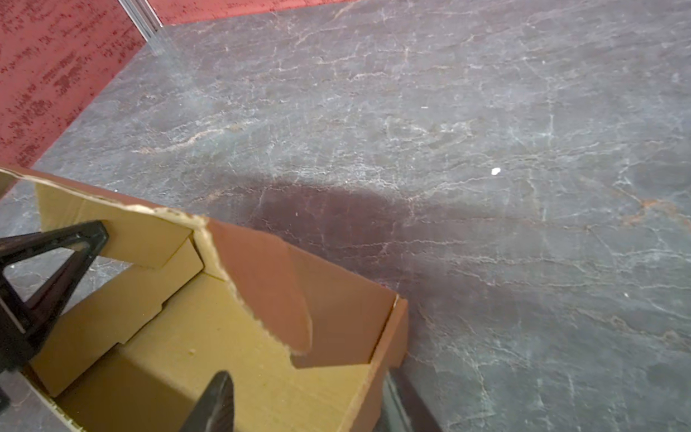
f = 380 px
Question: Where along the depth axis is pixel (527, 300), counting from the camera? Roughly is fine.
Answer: It's about 26 cm away.

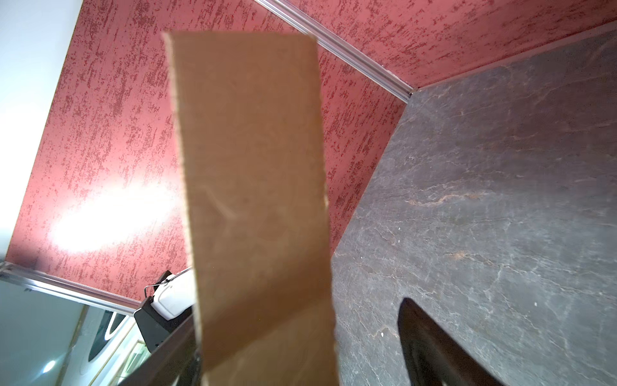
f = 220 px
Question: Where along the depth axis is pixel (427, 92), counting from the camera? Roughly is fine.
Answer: It's about 62 cm away.

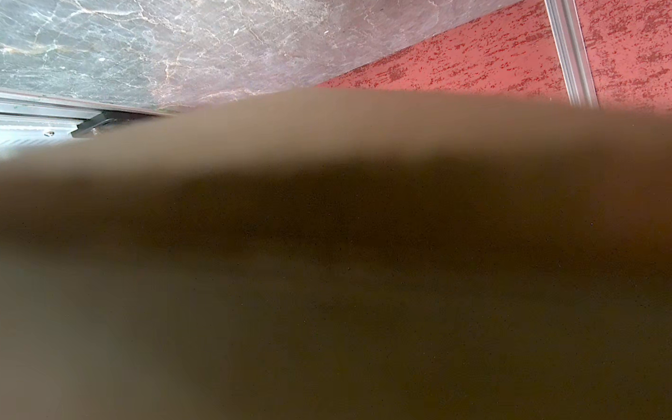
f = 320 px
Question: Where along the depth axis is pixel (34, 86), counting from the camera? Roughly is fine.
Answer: It's about 26 cm away.

